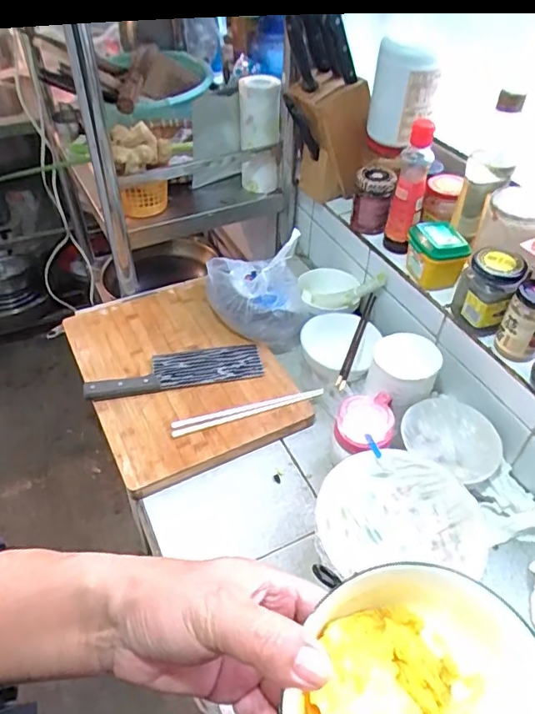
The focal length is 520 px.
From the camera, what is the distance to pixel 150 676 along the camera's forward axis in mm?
279

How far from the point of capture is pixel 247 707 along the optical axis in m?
0.290

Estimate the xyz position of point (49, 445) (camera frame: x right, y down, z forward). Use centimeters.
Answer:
(-70.7, 28.8, 170.0)

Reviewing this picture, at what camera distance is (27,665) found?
0.288 metres

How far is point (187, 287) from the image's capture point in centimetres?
100.8

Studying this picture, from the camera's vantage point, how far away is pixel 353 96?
0.852 meters

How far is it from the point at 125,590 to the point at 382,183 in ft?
2.477

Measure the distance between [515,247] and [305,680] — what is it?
2.070 ft

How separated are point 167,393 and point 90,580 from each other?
53.6 cm

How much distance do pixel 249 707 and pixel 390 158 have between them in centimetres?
79.7

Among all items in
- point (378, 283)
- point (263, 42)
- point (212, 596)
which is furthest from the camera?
point (263, 42)

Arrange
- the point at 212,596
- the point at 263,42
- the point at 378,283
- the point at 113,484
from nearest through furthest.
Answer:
the point at 212,596
the point at 378,283
the point at 263,42
the point at 113,484

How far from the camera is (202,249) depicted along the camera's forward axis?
4.785 feet

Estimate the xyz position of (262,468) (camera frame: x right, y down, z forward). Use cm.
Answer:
(-0.7, 16.0, 75.3)

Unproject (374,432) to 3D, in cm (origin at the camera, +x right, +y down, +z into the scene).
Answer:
(14.3, 10.0, 69.7)

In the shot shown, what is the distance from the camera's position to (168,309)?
96.8 centimetres

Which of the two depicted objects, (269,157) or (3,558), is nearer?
(3,558)

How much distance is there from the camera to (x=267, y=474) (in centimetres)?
75.0

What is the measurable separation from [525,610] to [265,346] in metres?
0.520

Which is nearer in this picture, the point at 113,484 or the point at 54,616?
the point at 54,616

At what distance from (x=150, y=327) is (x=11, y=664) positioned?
713 millimetres

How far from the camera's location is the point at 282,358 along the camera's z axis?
3.023 ft

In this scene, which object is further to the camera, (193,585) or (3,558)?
(3,558)
